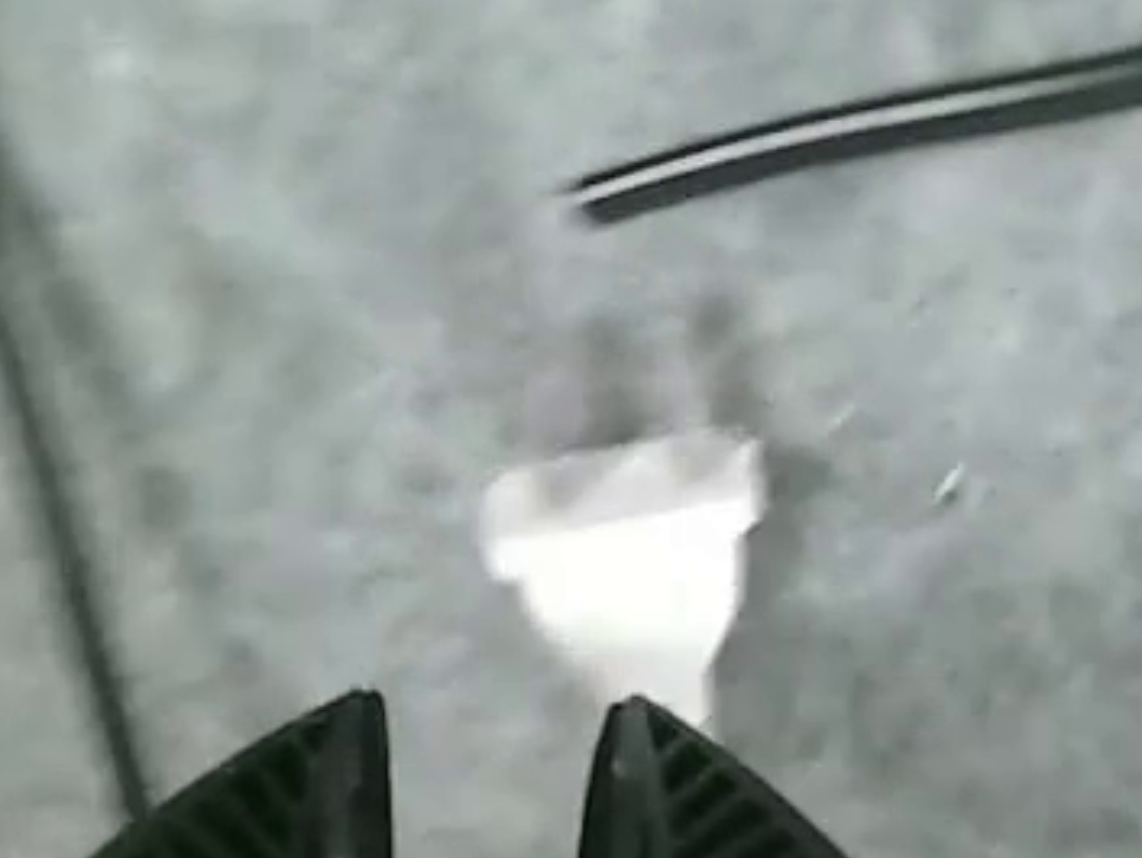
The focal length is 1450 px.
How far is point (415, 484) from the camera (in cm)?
14.5
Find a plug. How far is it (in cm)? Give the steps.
Position in the image: (625, 558)
Endpoints: (479, 526), (741, 584)
Span in pixels = √((741 - 479)² + (584 - 526)²) = 268 px
Physical span ≈ 2.7 cm
Distance = focal length · physical span / span in pixels = 1450 · 2.7 / 268 = 14.6 cm
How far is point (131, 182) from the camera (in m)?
0.135
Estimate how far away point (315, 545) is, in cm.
15.1
